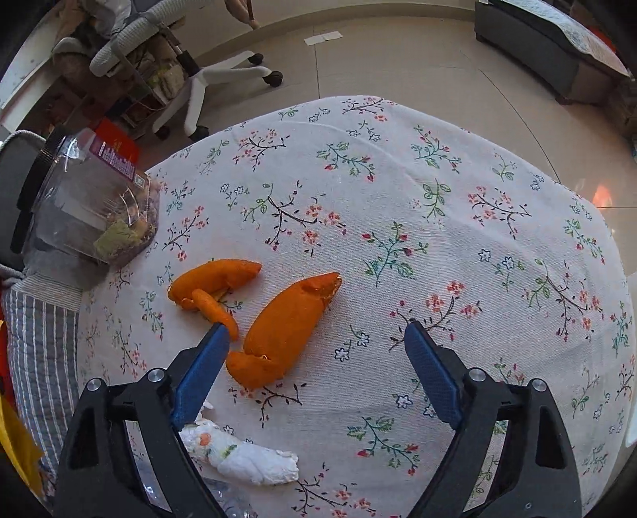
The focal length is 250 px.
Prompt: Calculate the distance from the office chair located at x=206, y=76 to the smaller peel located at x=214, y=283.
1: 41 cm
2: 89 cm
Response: 2

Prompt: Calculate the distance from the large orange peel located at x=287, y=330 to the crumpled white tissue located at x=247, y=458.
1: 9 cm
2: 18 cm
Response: 1

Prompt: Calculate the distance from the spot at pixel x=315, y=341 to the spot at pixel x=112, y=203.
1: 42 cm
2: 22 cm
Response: 2

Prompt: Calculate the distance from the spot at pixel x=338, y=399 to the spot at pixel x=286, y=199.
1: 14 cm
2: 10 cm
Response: 1

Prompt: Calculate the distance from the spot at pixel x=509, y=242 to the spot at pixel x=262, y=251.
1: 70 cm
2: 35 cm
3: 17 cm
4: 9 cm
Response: 3

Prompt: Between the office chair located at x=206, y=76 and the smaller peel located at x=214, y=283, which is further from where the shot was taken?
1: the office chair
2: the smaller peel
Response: 1

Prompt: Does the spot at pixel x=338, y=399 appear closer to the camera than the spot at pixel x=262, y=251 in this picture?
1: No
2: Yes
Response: 2

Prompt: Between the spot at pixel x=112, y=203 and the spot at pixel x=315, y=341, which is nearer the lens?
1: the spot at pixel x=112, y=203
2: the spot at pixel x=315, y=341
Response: 2

